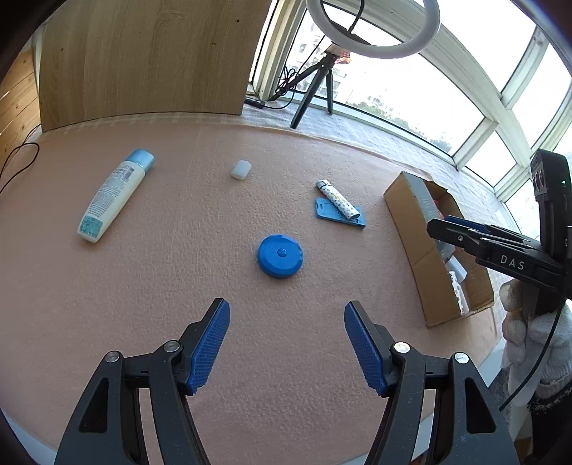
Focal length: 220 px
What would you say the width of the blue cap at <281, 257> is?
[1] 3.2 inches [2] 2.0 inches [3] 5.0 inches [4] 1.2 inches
[2] 2.0 inches
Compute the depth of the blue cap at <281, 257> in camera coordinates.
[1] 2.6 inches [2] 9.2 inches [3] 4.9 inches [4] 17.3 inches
[2] 9.2 inches
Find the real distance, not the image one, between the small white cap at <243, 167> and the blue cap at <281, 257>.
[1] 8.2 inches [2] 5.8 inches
[2] 5.8 inches
